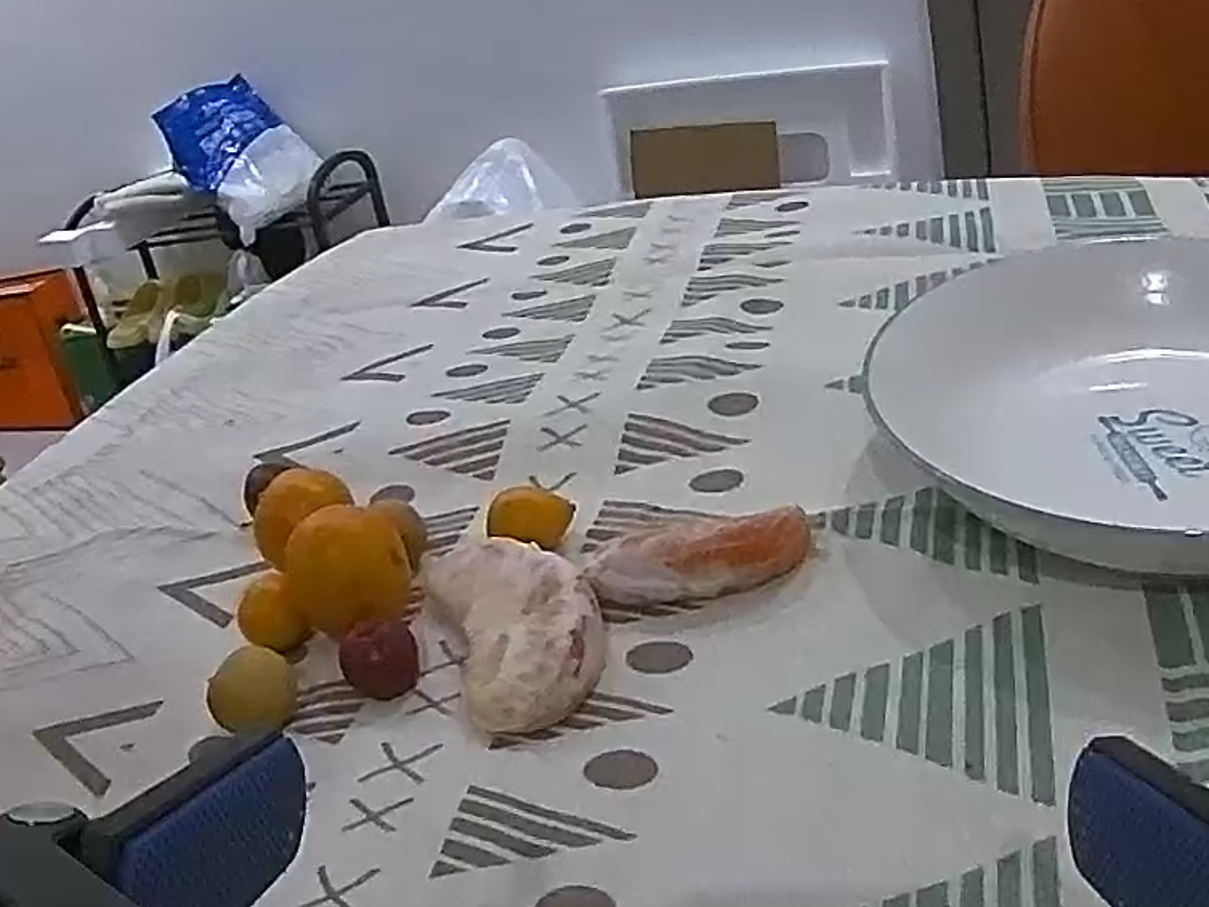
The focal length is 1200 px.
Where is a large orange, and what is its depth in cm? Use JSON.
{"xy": [347, 564], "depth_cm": 35.2}
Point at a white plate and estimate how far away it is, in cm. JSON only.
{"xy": [1158, 406], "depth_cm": 39.9}
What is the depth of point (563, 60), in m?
1.890
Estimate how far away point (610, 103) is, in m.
1.889
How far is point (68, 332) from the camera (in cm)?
223.8
